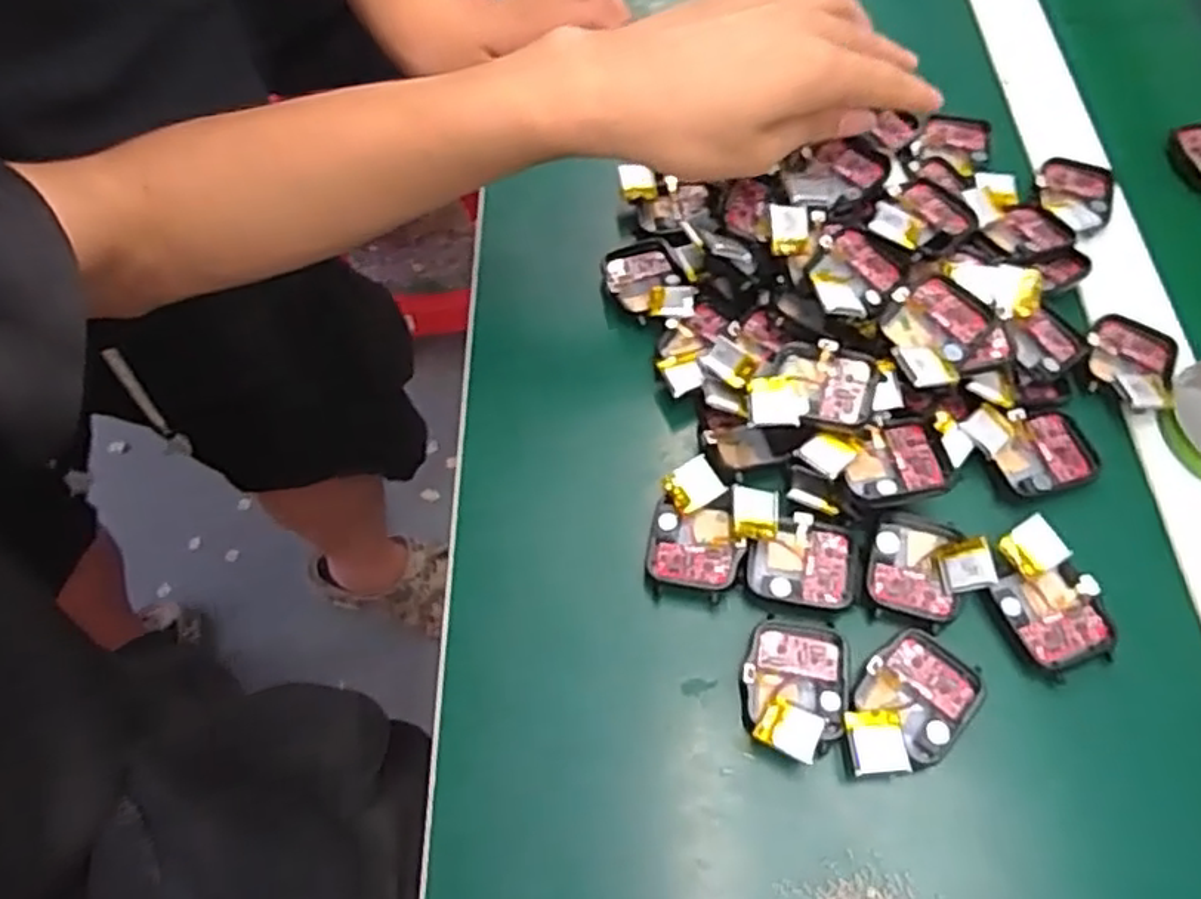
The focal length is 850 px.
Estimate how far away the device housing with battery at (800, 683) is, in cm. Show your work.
Edges: (800, 622), (800, 763)
Real span ~ 5.3 cm
Span in pixels = 763 - 622 = 141 px
Distance = focal length * real span / span in pixels = 850 * 5.3 / 141 = 32.0 cm
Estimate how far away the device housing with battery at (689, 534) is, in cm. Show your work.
Edges: (699, 453), (699, 591)
Real span ~ 5.7 cm
Span in pixels = 591 - 453 = 138 px
Distance = focal length * real span / span in pixels = 850 * 5.7 / 138 = 35.1 cm
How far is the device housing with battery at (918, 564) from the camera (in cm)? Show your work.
Edges: (866, 565), (971, 591)
Real span ~ 4.2 cm
Span in pixels = sqrt((971 - 866)**2 + (591 - 565)**2) = 108 px
Distance = focal length * real span / span in pixels = 850 * 4.2 / 108 = 33.1 cm
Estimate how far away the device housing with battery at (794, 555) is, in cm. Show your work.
Edges: (746, 563), (856, 562)
Real span ~ 4.5 cm
Span in pixels = sqrt((856 - 746)**2 + (563 - 562)**2) = 110 px
Distance = focal length * real span / span in pixels = 850 * 4.5 / 110 = 34.8 cm
